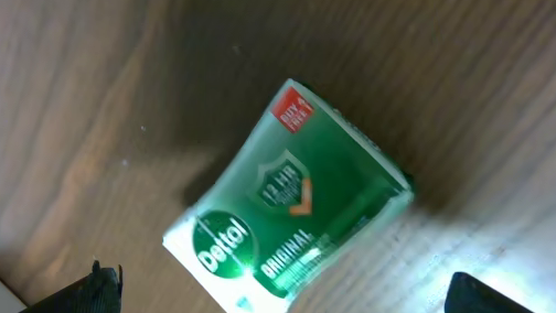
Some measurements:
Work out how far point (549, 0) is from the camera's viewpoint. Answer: 114 millimetres
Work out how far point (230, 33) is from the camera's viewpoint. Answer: 152 millimetres
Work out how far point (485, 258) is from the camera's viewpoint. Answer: 129 millimetres
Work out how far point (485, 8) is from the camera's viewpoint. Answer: 120 millimetres
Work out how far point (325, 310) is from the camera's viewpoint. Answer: 153 millimetres
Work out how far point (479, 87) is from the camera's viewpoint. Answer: 123 millimetres
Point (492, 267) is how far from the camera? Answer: 129 millimetres
